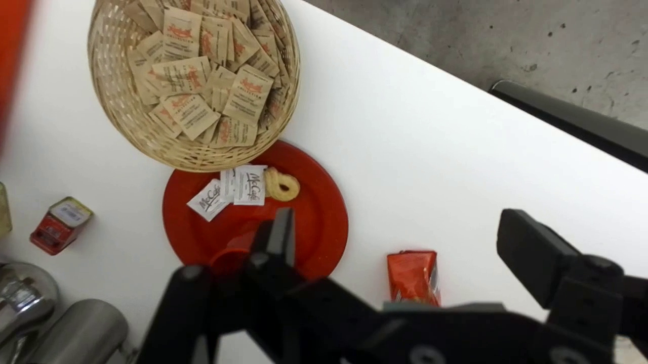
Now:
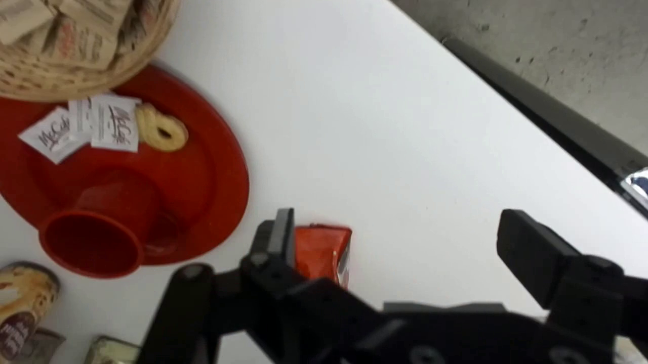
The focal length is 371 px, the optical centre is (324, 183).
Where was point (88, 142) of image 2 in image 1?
[231, 202]
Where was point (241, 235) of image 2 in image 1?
[345, 266]
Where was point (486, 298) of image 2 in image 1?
hidden
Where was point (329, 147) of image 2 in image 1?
[408, 181]
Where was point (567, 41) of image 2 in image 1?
[622, 64]
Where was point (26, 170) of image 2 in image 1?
[189, 229]
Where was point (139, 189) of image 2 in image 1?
hidden
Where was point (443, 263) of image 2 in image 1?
hidden
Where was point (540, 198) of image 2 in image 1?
[609, 202]
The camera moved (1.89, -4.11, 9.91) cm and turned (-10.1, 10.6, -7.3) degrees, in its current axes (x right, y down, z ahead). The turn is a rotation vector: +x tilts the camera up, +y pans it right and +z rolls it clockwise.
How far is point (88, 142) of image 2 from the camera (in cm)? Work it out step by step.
Same point in image 1: (231, 202)
Lens distortion: small
With the camera's turn undone = (231, 202) rotated by (10.1, -10.6, 7.3) degrees = (155, 118)
Parallax in x = 155 - 88 = 67 px
Pixels from centre = 155 - 324 = -169 px
Depth = (focal length * move right - pixels from centre * move ahead) / parallax = (371 * 1.89 - (-169) * 9.91) / 67 = (701.19 - (-1674.79)) / 67 = 2375.98 / 67 = 35.5 cm
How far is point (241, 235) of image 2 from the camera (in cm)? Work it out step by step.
Same point in image 1: (345, 266)
Lens distortion: small
With the camera's turn undone = (345, 266) rotated by (10.1, -10.6, 7.3) degrees = (270, 197)
Parallax in y = 197 - 235 = -38 px
Pixels from centre = 197 - 183 = 14 px
Depth = (focal length * move down - pixels from centre * move ahead) / parallax = (371 * (-4.11) - 14 * 9.91) / (-38) = (-1524.81 - 138.74) / (-38) = -1663.55 / (-38) = 43.8 cm
